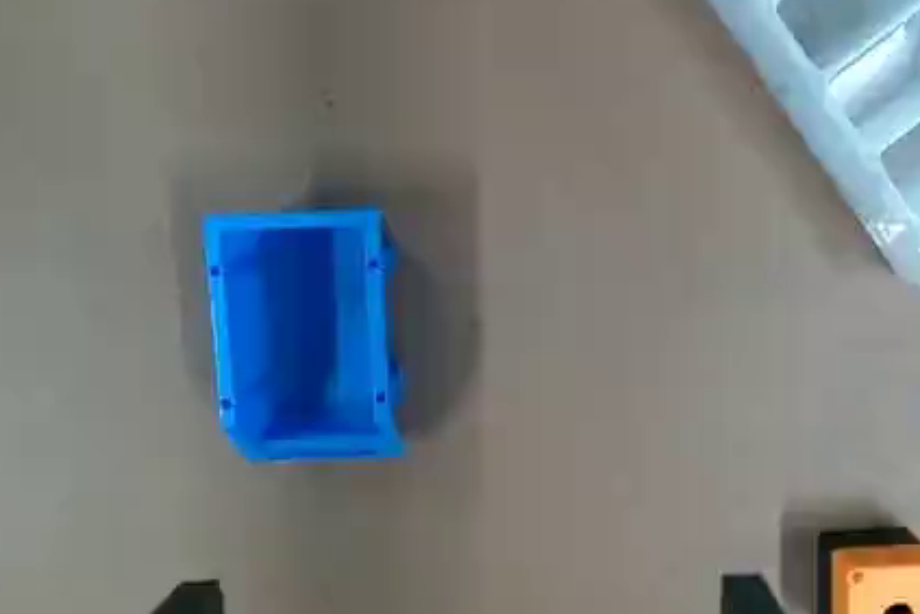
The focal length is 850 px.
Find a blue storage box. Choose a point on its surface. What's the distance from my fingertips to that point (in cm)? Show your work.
Where the fingertips would meet: at (480, 582), depth ≈ 15.6 cm
Blue storage box: at (299, 281), depth ≈ 61.9 cm
Ahead = object depth − fingertip depth = 61.9 − 15.6 = 46.3 cm
Right of the fingertips ≈ -15.9 cm
Down from the fingertips ≈ -5.8 cm
Distance = √(ahead² + right² + down²) = √(46.3² + (-15.9)² + (-5.8)²) = 49.3 cm
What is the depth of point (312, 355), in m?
0.626
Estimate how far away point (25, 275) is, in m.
0.620
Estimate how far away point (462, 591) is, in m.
0.652
